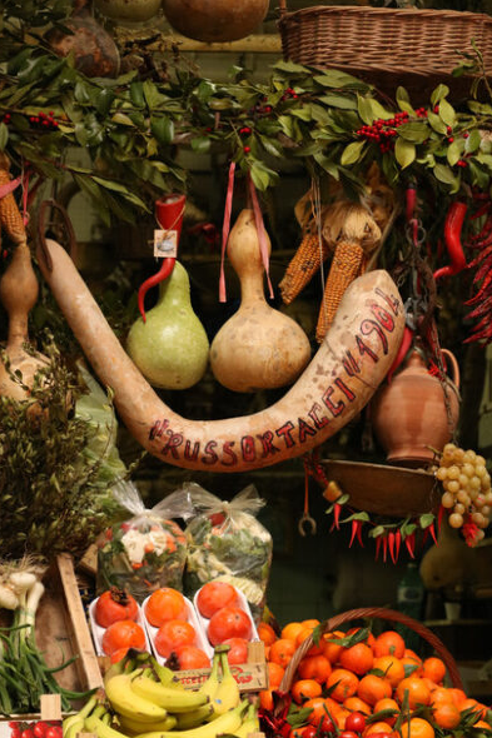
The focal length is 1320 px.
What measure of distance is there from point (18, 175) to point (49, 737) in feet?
5.96

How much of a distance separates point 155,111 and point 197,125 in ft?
0.42

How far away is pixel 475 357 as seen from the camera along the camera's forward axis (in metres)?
7.13

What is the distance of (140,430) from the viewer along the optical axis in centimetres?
367

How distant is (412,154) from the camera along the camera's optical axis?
3.73 metres

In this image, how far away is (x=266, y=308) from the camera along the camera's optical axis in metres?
3.75

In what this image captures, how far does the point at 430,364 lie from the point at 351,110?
0.78m

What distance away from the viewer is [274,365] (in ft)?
12.0

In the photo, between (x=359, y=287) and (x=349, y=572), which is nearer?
(x=359, y=287)

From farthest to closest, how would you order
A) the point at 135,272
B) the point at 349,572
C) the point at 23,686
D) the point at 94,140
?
the point at 349,572 > the point at 135,272 > the point at 94,140 > the point at 23,686

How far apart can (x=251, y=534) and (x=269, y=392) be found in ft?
11.3

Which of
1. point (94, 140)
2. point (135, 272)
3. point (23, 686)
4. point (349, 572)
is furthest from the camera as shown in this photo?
point (349, 572)

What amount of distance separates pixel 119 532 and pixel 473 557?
12.6ft

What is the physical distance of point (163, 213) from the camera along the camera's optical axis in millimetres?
3796

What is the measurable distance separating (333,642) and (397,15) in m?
1.87

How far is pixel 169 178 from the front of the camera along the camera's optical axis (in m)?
3.81

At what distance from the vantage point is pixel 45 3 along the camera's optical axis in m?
3.85

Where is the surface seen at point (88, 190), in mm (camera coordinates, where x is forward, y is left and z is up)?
(3739, 448, 506)

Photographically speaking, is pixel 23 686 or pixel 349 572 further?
pixel 349 572

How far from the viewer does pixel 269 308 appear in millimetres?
3766

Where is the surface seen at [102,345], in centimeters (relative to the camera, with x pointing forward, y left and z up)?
(369, 40, 6)

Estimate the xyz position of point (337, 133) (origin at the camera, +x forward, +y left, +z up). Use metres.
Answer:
(3.79, -0.26, 0.68)

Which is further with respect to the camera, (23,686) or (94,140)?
(94,140)
